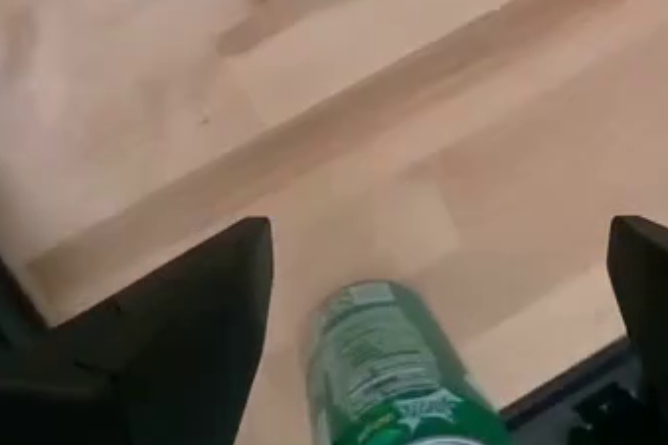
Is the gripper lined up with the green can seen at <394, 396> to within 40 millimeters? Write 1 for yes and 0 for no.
0
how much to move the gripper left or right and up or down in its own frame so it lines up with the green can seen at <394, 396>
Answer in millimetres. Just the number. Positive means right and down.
-5, 98
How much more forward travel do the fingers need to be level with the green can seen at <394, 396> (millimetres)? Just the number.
73
